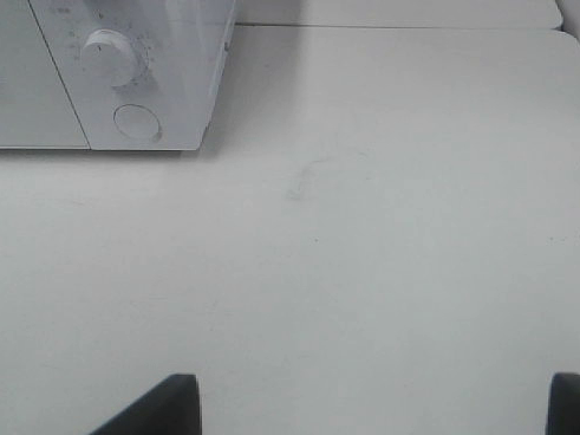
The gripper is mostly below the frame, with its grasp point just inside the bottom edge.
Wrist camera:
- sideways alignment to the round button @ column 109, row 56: 7.2in to the left.
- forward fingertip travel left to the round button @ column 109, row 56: 13.9in.
